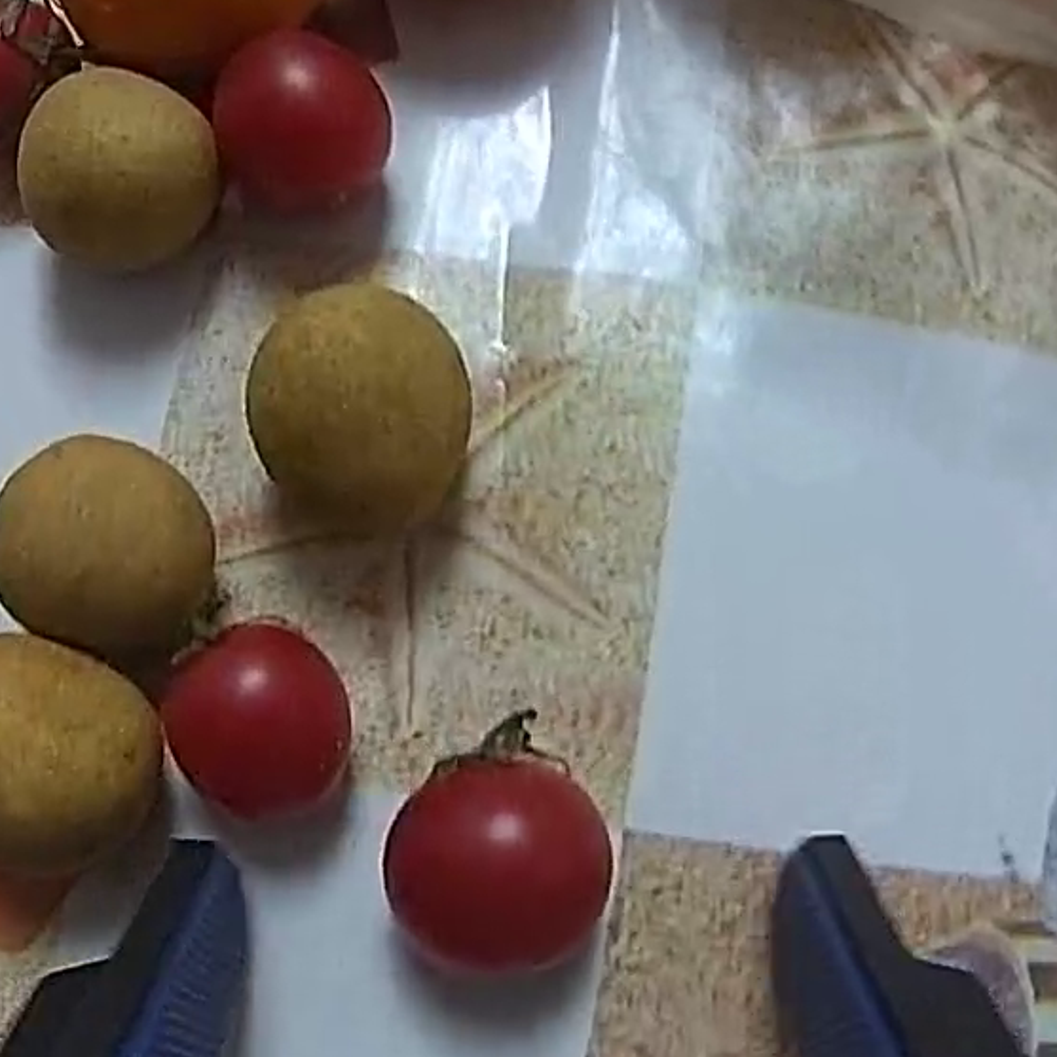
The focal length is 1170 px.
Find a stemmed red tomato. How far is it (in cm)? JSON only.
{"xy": [496, 868], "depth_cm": 10.9}
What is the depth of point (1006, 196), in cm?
14.0
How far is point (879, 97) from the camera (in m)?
0.144
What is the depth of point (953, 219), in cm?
13.9
